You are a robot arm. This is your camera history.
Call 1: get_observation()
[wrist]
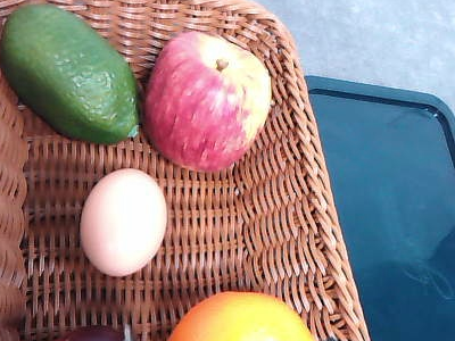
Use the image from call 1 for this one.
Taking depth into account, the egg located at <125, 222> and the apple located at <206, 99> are 8 centimetres apart.
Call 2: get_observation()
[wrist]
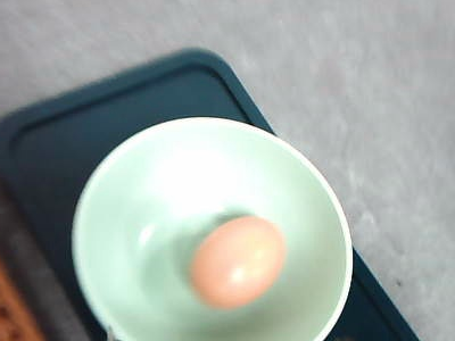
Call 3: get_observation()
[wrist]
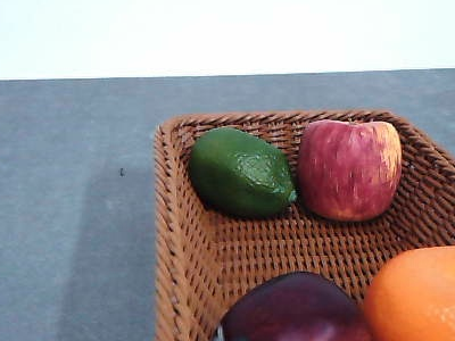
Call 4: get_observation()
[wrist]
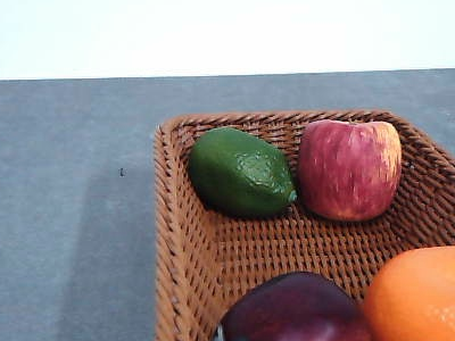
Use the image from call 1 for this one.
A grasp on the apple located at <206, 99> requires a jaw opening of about 7 centimetres.
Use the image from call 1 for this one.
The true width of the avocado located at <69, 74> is 5 centimetres.
